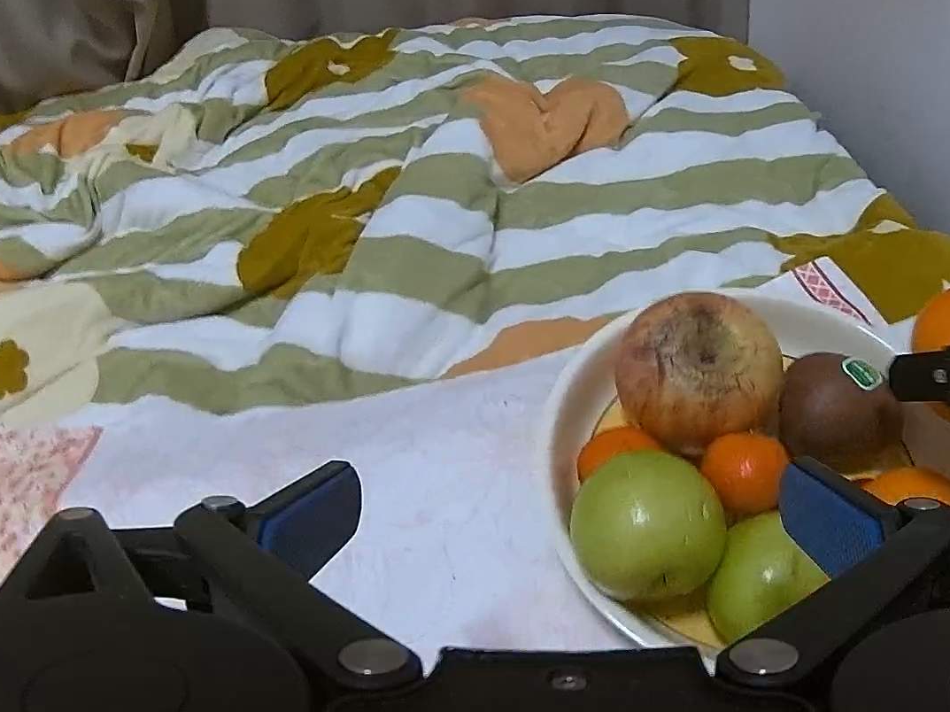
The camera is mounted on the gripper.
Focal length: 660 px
Is a small leftward camera yaw a good way to centre the kiwi? no
If this photo were printed across a two-page spread, which page would the kiwi be on, right or left? right
